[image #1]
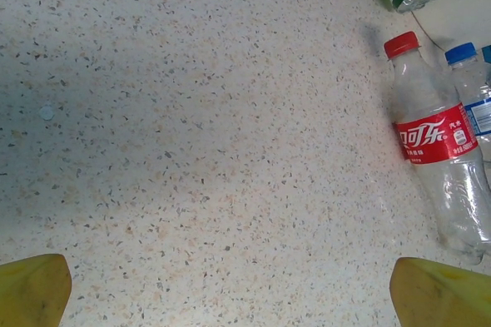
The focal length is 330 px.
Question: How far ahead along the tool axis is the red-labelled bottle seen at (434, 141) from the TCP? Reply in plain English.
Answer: Estimated 8.5 inches.

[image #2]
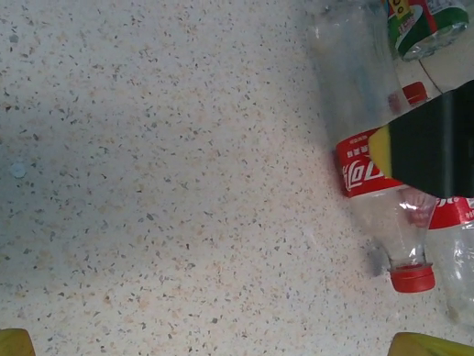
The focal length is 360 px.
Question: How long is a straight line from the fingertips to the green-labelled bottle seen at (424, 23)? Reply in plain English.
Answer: The green-labelled bottle seen at (424, 23) is 15.2 inches away.

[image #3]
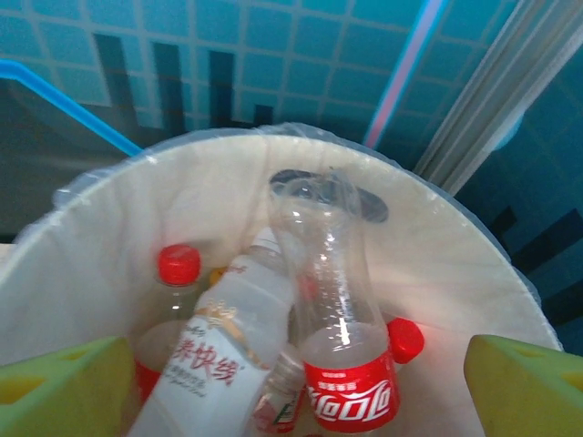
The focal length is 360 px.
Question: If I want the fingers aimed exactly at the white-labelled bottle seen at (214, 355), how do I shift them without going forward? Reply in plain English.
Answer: Go 1.8 inches left and 3.4 inches down.

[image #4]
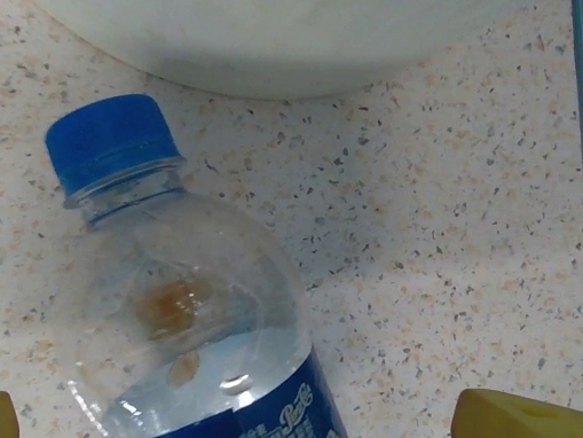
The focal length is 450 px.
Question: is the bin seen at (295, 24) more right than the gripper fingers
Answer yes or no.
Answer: yes

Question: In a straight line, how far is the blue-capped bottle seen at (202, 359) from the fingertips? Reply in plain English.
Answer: Around 0.5 inches to the blue-capped bottle seen at (202, 359).

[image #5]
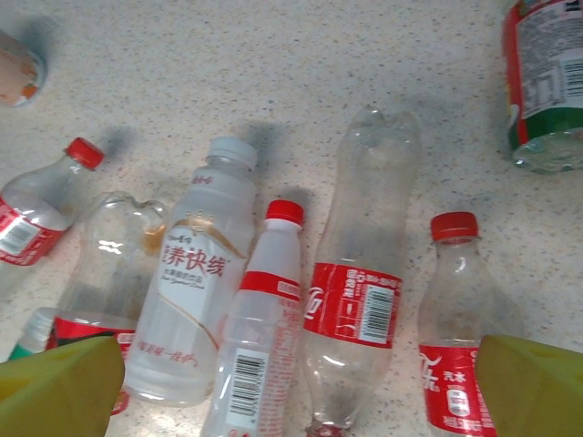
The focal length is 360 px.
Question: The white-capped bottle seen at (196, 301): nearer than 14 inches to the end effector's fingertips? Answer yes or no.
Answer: yes

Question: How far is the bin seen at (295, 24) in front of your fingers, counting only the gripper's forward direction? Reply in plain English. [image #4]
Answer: 1.6 inches in the pointing direction.

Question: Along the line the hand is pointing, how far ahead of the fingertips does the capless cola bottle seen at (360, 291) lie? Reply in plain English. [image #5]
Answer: 4.3 inches ahead.

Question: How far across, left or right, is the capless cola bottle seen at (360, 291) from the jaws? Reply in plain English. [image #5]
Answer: It's 1.6 inches right.

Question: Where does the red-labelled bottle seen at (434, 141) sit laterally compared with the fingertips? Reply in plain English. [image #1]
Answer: Roughly 7.7 inches right for the red-labelled bottle seen at (434, 141).

